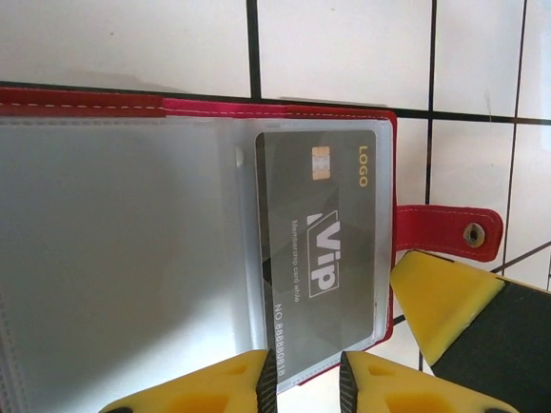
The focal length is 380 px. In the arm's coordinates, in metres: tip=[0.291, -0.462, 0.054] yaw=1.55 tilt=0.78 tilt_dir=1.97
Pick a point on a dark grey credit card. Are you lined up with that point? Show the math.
Dark grey credit card: pixel (316, 175)
Going straight down, the gripper lands at: (237, 326)
Gap right in the picture ~ 0.032 m
Gap up in the picture ~ 0.046 m
Picture right, in the arm's axes = (cos(yaw), sin(yaw)) = (cos(1.55), sin(1.55)) = (0.021, 1.000)
Picture up, in the arm's axes = (-sin(yaw), cos(yaw)) = (-1.000, 0.021)
Move = gap right * picture right + gap up * picture up = 0.032 * (0.021, 1.000) + 0.046 * (-1.000, 0.021) = (-0.045, 0.033) m
Target = tip + move = (0.291, -0.462) + (-0.045, 0.033) = (0.246, -0.429) m
Distance to move = sqrt((-0.045)**2 + 0.033**2) = 0.056 m
Lined up (within 0.02 m)? 0.056 >= 0.02, so no
